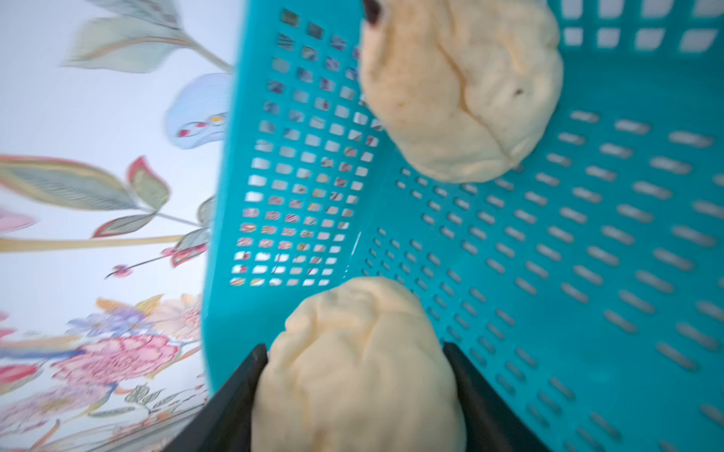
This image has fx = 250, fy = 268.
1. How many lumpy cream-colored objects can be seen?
There are two.
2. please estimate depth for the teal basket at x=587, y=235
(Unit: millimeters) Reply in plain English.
Estimated at 103 mm.
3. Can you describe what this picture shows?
A teal plastic basket with rows of small holes sits on a white surface printed with colorful flowers and leaves. A lumpy cream-colored object rests inside the basket, and another is between dark gripper fingers at the bottom of the view.
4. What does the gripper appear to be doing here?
It seems to be moving a lumpy cream-colored object into or out of the basket.
